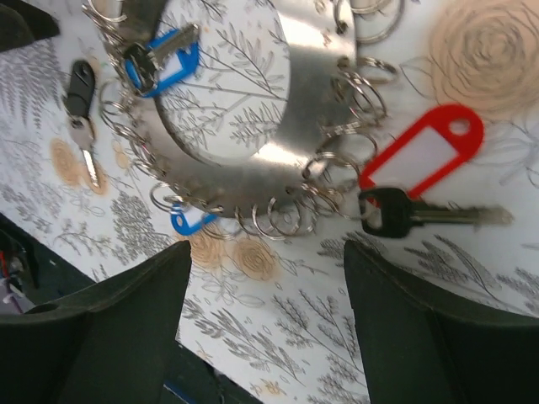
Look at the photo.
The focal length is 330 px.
[request] What's the sideways correction so the jaws line up with the blue-tagged key at column 167, row 61?
[reply] 5.2cm left
[request] How far must I push the gripper forward so the fingertips line up with the red tag?
[reply] around 1.2cm
[request] My fingers vs the red tag: how far apart, left to right?
[reply] 6.3cm right
[request] How far should you strafe to line up with the black-headed key at column 401, row 214?
[reply] 5.3cm right
[request] How far forward, along the gripper's axis, is the blue-tagged key at column 167, row 61 from the tips of the jaws?
[reply] around 8.3cm
